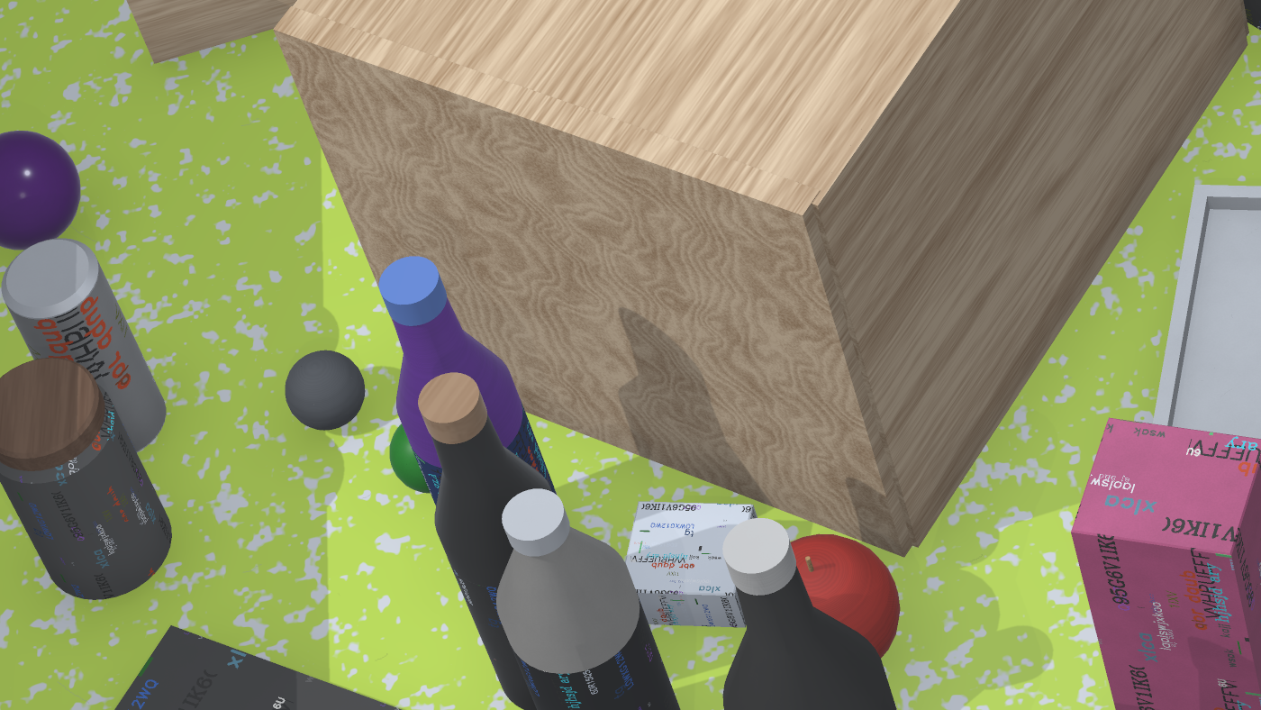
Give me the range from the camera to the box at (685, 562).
I'd say 2.60m.

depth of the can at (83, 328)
The camera is 2.67m from the can at (83, 328).

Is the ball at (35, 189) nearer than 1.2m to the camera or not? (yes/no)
no

